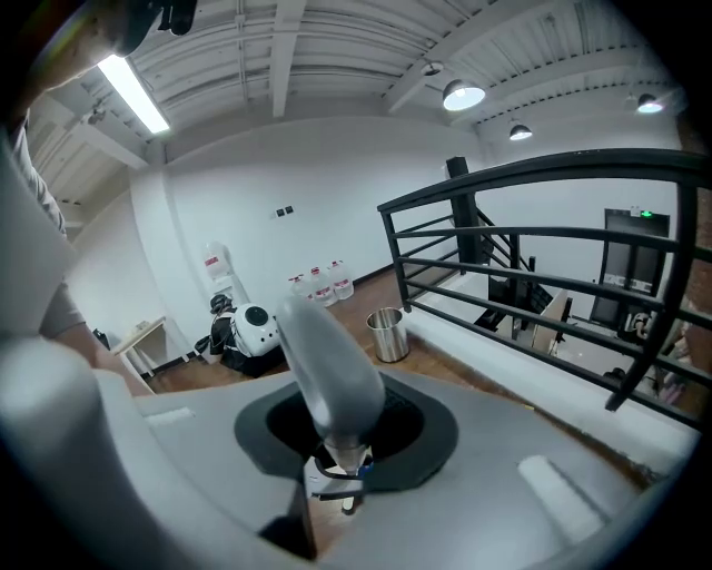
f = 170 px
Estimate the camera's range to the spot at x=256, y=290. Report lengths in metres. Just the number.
2.04
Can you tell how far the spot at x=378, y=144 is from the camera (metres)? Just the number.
2.25
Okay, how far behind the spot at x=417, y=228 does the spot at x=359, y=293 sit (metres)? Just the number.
1.07
